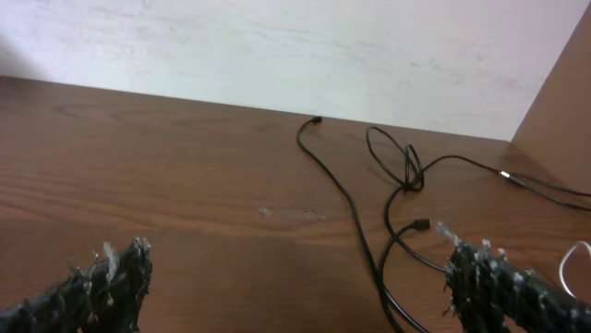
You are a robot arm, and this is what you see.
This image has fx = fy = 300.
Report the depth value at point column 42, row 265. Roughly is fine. 0.26 m
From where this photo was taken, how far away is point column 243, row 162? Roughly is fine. 0.44 m
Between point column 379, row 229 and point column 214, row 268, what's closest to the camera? point column 214, row 268
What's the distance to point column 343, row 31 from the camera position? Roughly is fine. 0.54 m
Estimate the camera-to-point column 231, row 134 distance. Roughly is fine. 0.50 m
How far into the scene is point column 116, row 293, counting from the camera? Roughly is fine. 0.08 m
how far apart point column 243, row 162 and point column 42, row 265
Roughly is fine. 0.25 m
